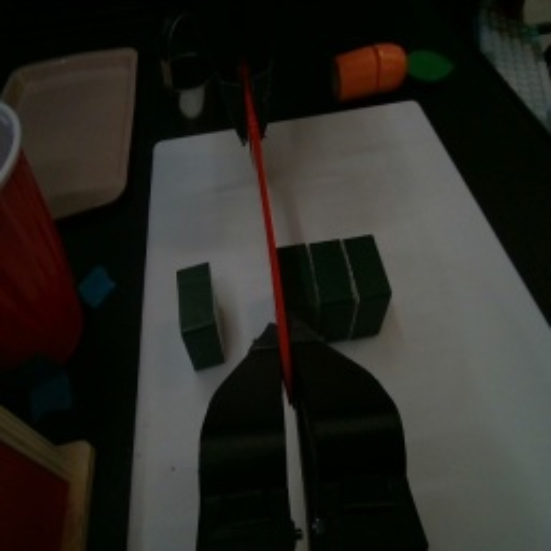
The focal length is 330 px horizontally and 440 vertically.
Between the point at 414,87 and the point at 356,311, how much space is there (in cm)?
24.9

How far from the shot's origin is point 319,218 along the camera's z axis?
0.263 m

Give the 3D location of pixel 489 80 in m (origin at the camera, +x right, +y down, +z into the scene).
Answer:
(0.228, -0.160, 0.350)

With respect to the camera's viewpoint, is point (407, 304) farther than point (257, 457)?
Yes

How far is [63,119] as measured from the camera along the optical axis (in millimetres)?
342

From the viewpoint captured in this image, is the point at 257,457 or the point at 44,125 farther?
the point at 44,125

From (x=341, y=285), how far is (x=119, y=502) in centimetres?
14.8

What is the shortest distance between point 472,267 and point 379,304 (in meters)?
0.095

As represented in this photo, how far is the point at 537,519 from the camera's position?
16.3cm

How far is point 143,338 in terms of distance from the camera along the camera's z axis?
0.218 metres

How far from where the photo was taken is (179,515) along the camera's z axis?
0.169 metres

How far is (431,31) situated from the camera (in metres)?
0.405

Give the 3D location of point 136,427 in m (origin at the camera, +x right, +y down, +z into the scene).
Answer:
(-0.080, 0.063, 0.190)

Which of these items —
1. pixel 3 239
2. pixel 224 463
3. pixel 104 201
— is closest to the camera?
pixel 224 463

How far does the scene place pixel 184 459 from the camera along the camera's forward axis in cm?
18.2

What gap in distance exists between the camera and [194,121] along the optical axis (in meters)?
0.331

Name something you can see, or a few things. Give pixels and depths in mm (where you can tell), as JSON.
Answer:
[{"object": "single block", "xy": [196, 313], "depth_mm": 185}, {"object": "blade", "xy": [265, 194]}]

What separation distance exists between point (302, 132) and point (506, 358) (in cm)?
21.6
